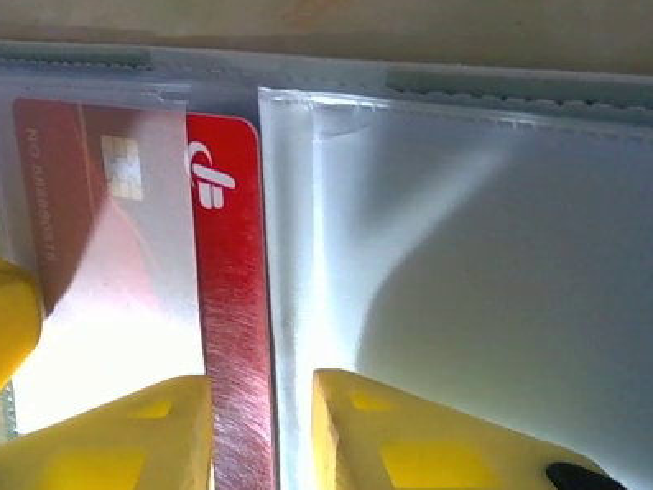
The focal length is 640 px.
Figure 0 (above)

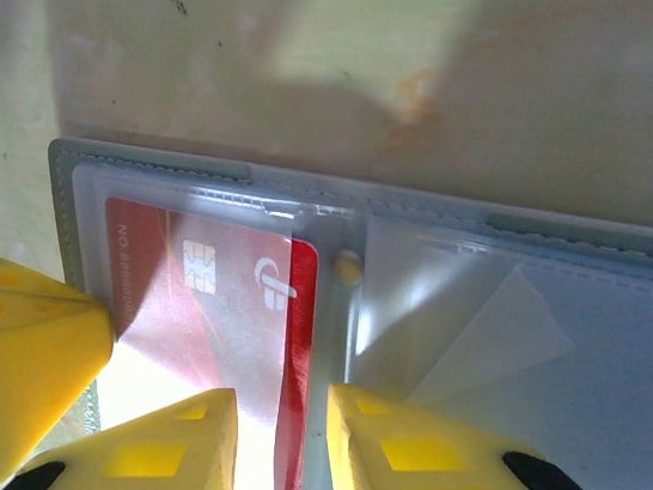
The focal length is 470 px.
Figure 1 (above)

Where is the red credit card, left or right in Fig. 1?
left

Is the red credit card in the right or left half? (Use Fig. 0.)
left

